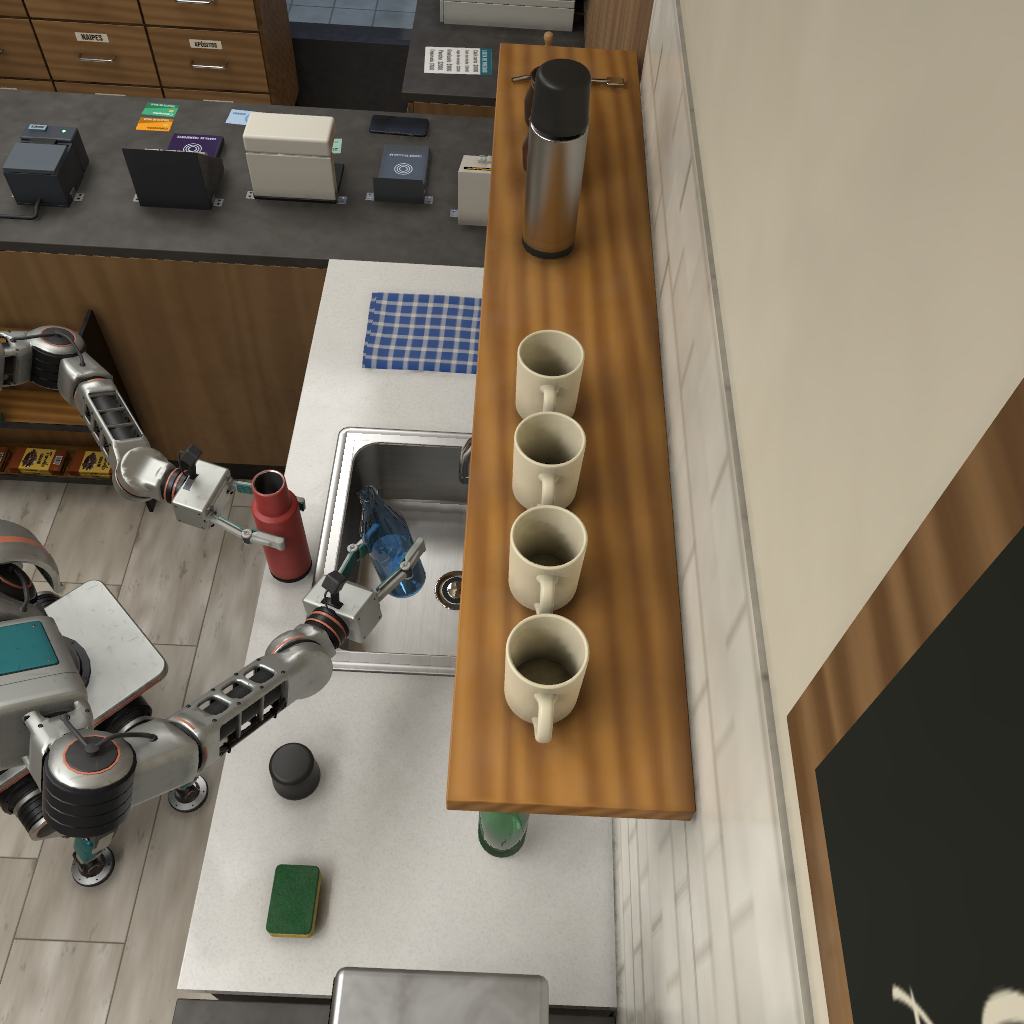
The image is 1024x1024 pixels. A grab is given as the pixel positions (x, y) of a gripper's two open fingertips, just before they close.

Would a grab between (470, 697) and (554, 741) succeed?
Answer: No

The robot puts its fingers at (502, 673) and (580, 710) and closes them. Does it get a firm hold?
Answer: Yes

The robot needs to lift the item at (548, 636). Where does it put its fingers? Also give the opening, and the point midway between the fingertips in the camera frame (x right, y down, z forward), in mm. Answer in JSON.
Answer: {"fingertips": [[498, 653], [579, 698]], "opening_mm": 90, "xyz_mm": [26, 159, 937]}

